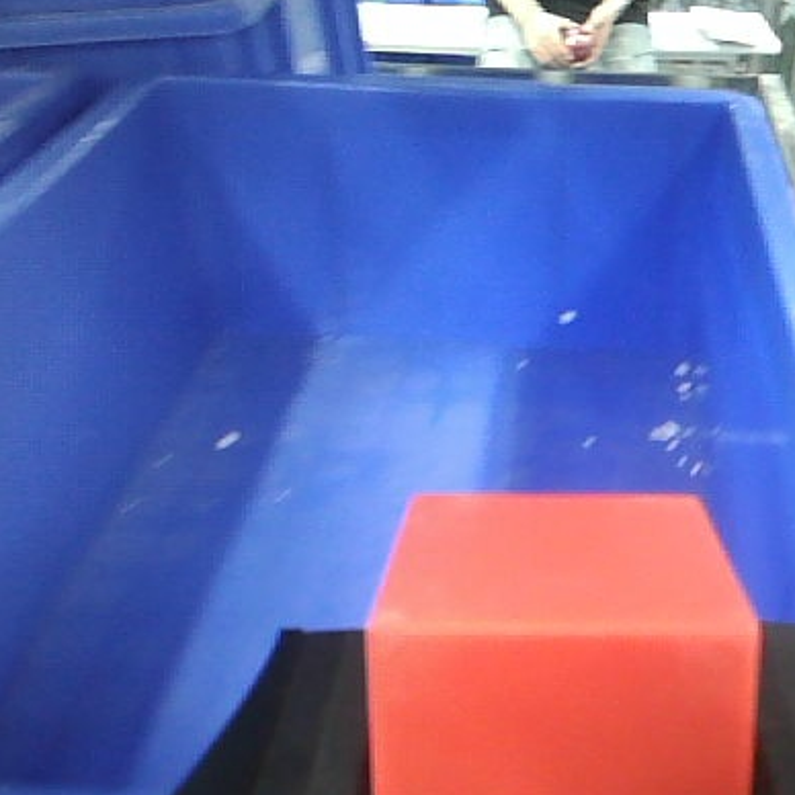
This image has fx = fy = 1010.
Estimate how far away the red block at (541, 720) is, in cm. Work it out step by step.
Real size ≈ 3.2 cm
Endpoints: (369, 720), (757, 720)
Size in pixels = 757 − 369 = 388 px
Depth = focal length × real size / size in pixels = 1010 × 3.2 / 388 = 8.3 cm
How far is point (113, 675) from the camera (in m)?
0.443
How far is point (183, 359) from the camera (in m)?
0.604
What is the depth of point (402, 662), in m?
0.083
